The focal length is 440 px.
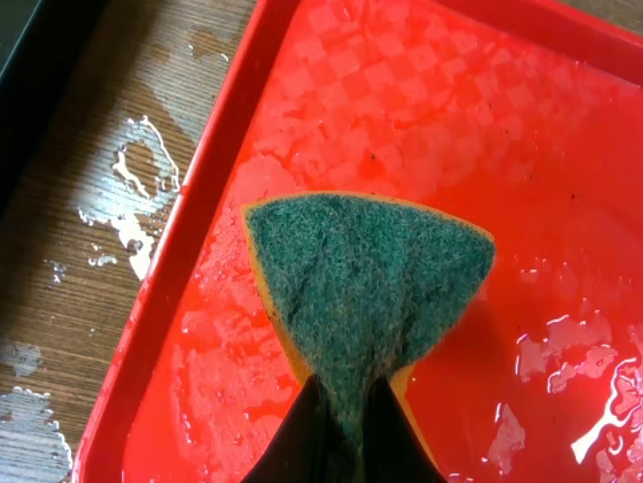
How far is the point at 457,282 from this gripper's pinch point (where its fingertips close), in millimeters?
36

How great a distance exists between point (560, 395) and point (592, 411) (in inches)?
0.70

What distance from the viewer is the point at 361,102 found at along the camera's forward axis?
0.20 m

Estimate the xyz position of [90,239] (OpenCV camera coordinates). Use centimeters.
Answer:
(-9.9, -0.1, 19.4)

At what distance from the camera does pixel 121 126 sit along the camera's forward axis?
200 mm

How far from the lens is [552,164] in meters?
0.21

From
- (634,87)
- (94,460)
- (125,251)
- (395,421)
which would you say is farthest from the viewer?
(634,87)

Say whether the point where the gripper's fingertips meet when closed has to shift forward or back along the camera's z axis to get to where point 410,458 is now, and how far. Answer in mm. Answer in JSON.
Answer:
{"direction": "back", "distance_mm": 36}

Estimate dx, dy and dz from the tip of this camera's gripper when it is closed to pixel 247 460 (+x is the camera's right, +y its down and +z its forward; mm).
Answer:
(-36, 59, 90)

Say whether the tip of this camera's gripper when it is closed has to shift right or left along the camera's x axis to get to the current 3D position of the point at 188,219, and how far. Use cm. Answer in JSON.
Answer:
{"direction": "left", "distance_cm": 6.0}

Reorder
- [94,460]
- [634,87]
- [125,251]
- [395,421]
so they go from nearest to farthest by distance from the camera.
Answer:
[395,421] → [94,460] → [125,251] → [634,87]

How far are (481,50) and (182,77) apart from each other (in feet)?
0.48

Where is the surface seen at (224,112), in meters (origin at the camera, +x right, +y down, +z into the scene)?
(-0.041, -0.055, 0.187)

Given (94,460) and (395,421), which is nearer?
(395,421)

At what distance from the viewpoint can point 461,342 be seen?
0.642 ft

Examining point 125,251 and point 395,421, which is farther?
point 125,251

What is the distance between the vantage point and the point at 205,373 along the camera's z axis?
0.19 m

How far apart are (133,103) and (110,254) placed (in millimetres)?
68

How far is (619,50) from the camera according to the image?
206mm

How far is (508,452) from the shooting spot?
192 mm

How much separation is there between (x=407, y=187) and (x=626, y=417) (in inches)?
5.97

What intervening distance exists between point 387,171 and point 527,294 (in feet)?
0.29

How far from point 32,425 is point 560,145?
269 millimetres

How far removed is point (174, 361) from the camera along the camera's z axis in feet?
0.62

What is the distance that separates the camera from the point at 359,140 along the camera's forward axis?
0.666 ft

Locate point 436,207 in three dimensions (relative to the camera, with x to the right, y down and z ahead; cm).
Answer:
(5.4, -1.6, 20.2)
